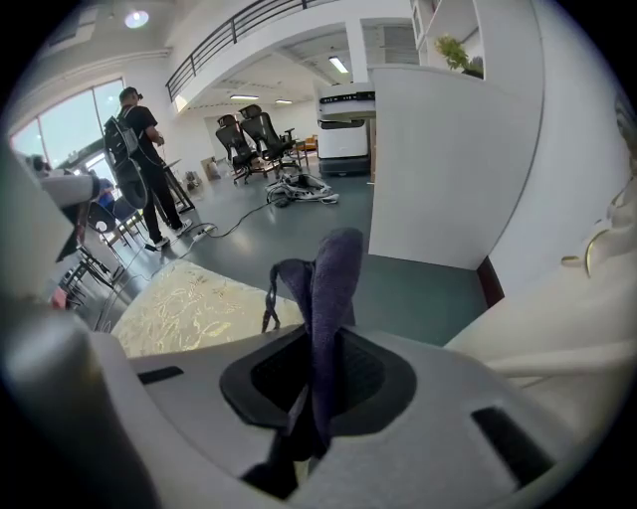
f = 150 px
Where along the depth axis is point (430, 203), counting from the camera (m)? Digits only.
0.471
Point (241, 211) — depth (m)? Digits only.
1.401
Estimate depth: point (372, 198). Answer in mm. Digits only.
1219
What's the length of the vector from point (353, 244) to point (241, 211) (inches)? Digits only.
62.5
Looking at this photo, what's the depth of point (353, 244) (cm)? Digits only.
10.1
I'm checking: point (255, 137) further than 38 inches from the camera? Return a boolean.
True
